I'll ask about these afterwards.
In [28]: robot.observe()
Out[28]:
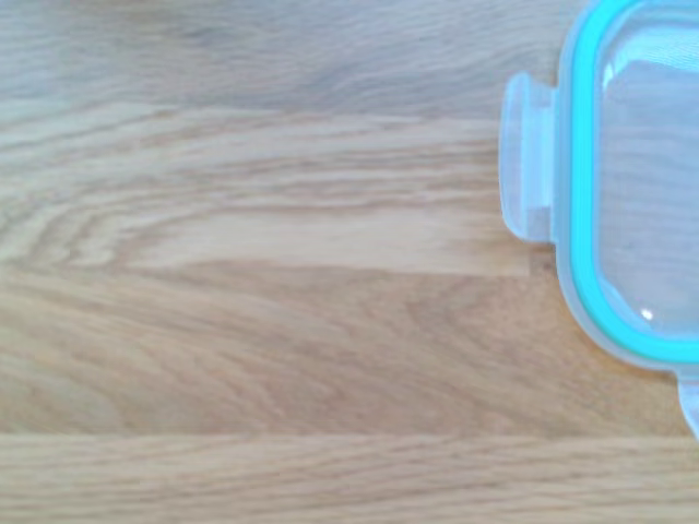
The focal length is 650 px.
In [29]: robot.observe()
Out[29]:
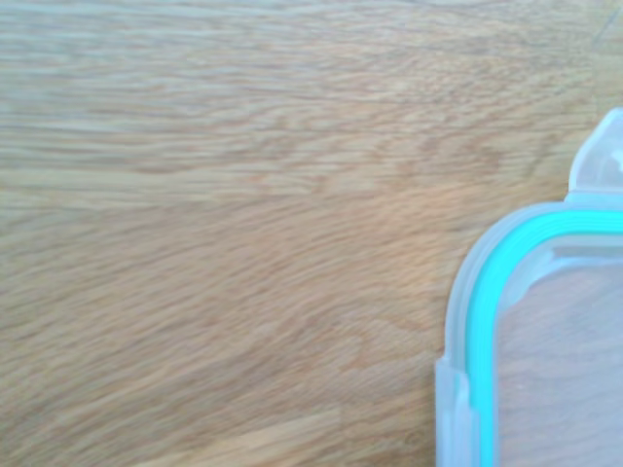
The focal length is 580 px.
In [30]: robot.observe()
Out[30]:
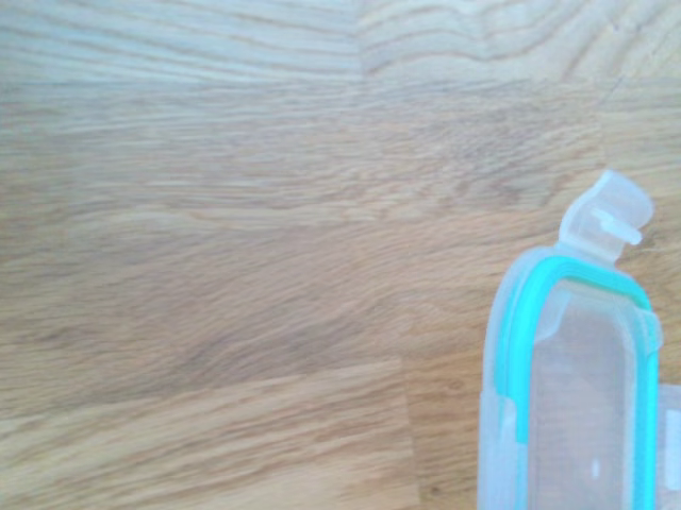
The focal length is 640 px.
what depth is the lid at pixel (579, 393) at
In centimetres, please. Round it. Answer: 24 cm
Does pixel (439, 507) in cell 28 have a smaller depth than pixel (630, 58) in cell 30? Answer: yes
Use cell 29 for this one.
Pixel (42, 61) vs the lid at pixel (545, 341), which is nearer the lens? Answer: pixel (42, 61)
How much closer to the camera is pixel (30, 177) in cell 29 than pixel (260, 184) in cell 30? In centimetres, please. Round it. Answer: 11 cm
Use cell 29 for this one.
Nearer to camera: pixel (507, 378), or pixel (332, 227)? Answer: pixel (332, 227)
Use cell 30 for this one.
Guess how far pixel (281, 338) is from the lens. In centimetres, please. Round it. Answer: 21 cm
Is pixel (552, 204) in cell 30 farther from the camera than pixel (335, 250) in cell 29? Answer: yes
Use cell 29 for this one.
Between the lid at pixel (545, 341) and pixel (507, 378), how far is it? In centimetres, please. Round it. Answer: 2 cm
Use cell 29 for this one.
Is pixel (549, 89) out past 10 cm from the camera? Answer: yes
